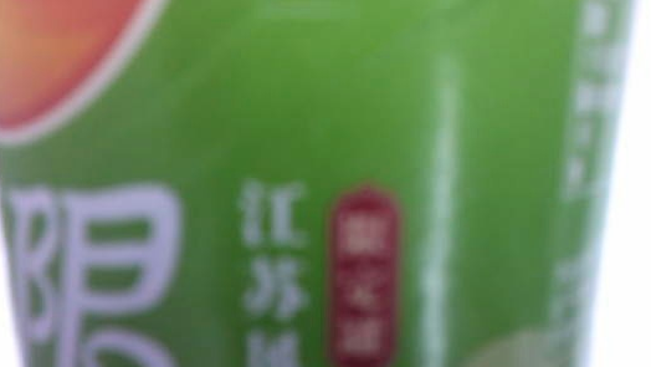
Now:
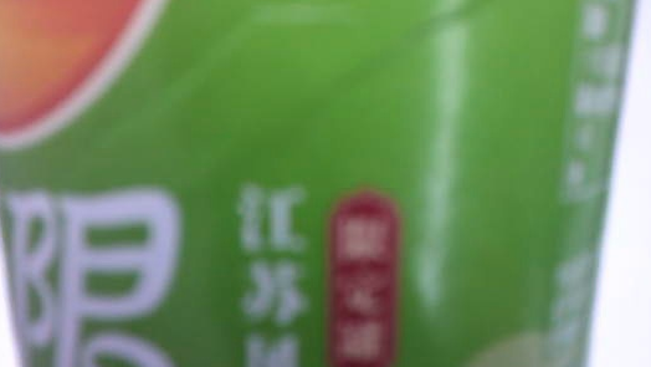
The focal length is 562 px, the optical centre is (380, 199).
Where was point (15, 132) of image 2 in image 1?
moved
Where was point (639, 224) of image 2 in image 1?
out of view
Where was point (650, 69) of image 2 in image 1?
out of view
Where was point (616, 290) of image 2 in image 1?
out of view
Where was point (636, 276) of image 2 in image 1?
out of view
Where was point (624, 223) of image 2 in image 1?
out of view
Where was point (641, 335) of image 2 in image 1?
out of view
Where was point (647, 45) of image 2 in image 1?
out of view
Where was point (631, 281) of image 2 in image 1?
out of view
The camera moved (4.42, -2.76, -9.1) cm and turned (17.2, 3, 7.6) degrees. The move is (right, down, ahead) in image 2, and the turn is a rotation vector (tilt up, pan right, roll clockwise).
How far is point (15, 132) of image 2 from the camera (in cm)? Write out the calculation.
Same point in image 1: it moved, so can't triangulate
Depth by eye ≈ 7.1 cm
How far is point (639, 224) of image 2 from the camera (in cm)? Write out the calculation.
Same point in image 1: out of view, so can't triangulate
Depth by eye ≈ 29.0 cm
